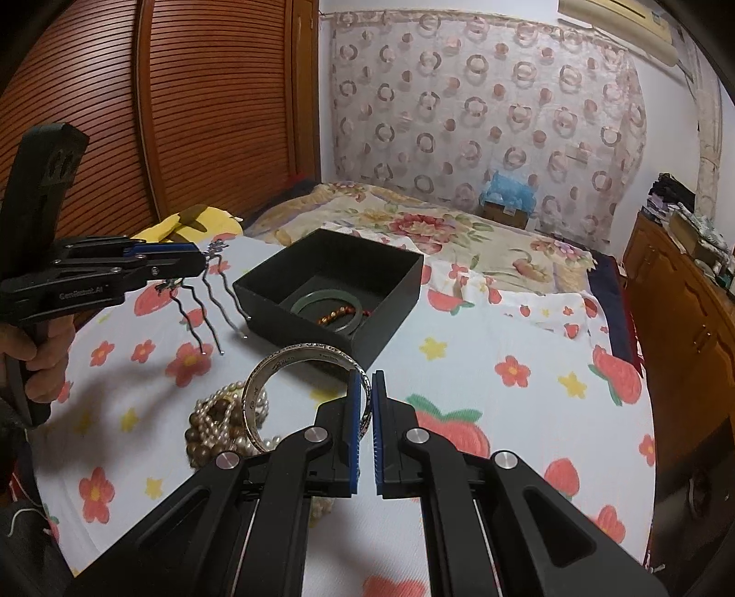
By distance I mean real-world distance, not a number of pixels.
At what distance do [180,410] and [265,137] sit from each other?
1201mm

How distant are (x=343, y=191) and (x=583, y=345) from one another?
1297 mm

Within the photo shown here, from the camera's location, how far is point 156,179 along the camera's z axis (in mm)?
656

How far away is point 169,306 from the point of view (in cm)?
29.8

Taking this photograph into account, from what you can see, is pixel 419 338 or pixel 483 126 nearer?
pixel 419 338

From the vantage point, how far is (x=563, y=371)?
0.220m

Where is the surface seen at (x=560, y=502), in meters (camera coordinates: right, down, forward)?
(0.048, 0.048, 0.045)

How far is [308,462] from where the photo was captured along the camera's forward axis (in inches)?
2.79

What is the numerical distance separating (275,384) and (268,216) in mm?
991

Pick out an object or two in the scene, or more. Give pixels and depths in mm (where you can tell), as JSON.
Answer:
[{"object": "red bead bracelet", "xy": [335, 314]}, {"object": "green bangle", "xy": [303, 305]}, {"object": "comb", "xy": [209, 286], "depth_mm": 324}, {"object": "box", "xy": [395, 294], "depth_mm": 225}, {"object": "silver cuff bangle", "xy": [275, 367]}]

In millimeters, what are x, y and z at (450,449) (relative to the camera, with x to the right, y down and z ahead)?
(24, 40, 72)

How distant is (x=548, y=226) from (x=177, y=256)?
2.119 meters

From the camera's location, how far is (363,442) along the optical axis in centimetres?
18.2

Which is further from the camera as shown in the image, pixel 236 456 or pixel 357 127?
pixel 357 127

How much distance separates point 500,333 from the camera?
0.261 metres

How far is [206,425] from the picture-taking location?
17.0 centimetres

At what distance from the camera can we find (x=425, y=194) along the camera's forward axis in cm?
199.5

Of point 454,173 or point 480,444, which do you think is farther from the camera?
point 454,173
